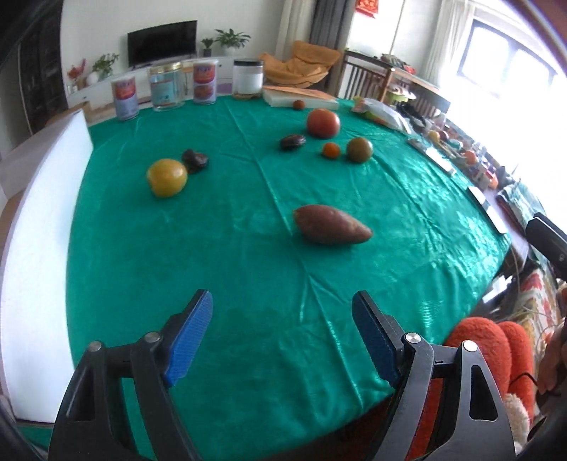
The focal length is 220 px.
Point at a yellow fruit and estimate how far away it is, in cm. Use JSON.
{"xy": [167, 177], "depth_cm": 22.5}
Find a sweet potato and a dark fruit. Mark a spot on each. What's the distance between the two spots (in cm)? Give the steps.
Sweet potato: pixel (331, 225), depth ≈ 21.3 cm
Dark fruit: pixel (195, 161), depth ≈ 26.9 cm
Gap across the image ≈ 18.9 cm
Depth gap = 26.9 − 21.3 = 5.6 cm
Distance = √(gap across the image² + depth gap²) = √(18.9² + 5.6²) = 19.7 cm
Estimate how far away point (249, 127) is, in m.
0.394
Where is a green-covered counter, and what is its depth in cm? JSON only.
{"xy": [248, 284], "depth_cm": 19.7}
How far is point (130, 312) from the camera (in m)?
0.157
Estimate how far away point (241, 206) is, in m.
0.257
